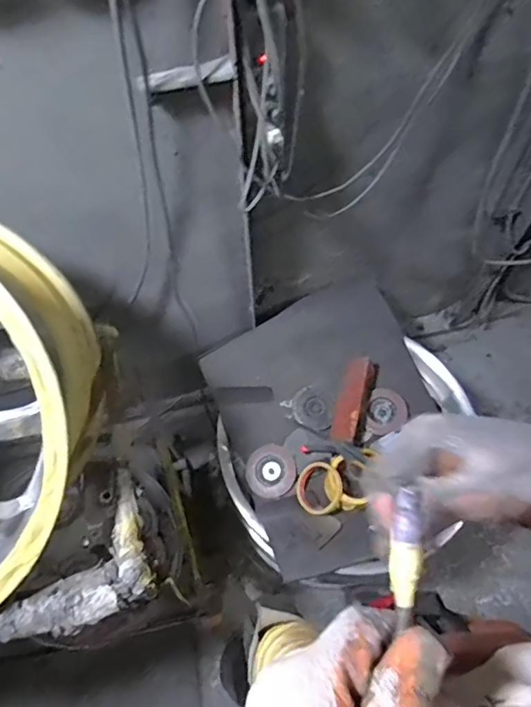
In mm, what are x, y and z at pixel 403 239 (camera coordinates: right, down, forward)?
(294, -243, 1047)

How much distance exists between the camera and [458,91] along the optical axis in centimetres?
79.0

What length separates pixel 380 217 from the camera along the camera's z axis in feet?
3.284

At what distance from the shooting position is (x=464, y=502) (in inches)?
11.07

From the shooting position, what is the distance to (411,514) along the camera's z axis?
237 mm

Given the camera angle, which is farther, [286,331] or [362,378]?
[286,331]

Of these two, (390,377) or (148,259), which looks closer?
(148,259)

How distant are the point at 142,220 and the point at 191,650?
0.910 m

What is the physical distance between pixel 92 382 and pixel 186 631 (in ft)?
2.365

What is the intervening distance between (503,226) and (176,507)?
2.838ft

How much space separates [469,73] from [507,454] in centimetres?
70.6

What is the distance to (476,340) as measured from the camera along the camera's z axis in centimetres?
141.2

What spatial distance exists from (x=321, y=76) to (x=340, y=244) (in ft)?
1.129

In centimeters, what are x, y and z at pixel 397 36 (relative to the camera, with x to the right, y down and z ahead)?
(20.2, -48.5, 74.9)

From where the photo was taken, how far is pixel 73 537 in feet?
3.009

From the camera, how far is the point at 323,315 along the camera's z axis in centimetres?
105.4

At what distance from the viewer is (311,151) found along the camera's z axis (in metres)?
0.843

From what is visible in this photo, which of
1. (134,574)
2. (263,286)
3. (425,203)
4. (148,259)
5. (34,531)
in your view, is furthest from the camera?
(263,286)

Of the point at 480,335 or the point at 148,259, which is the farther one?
the point at 480,335

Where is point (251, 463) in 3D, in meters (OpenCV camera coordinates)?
(-0.026, 0.199, 0.884)

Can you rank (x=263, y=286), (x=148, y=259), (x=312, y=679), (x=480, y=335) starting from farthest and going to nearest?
(x=480, y=335) → (x=263, y=286) → (x=148, y=259) → (x=312, y=679)

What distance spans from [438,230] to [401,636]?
943mm

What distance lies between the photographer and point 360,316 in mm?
1029
